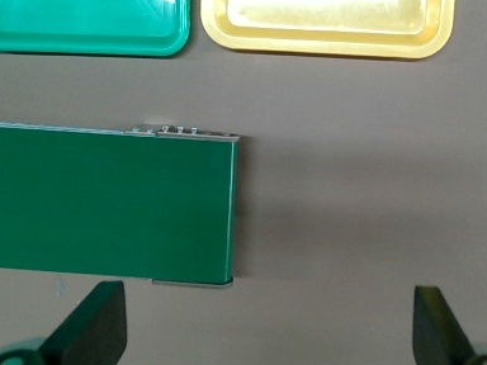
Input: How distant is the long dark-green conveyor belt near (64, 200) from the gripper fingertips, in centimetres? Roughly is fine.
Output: It's 41 centimetres.
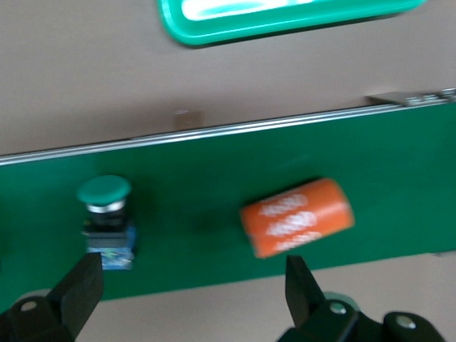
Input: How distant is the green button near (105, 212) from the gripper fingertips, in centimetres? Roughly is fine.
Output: It's 12 centimetres.
